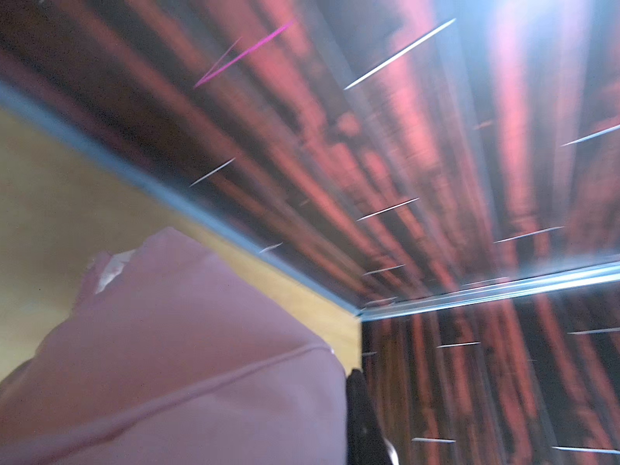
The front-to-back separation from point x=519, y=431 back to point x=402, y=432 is 6.3 in.
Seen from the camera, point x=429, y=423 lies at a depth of 27.5 in.
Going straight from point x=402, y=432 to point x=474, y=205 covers 26.2 in.
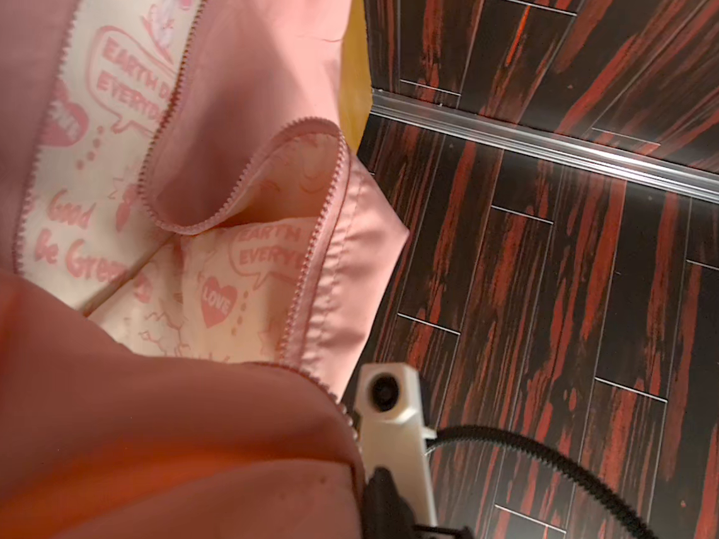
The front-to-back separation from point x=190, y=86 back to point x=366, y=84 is 18.0 in.
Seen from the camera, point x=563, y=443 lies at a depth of 27.4 in.
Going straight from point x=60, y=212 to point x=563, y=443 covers 29.2 in.
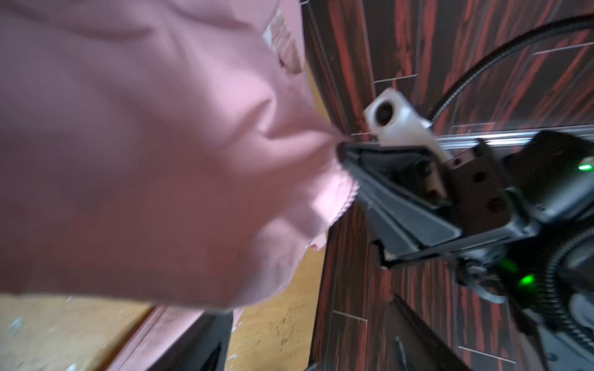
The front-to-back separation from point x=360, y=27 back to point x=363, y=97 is 6.9 in.
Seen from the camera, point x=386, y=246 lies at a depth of 5.6 in.
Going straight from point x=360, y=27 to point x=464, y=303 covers 27.6 in.
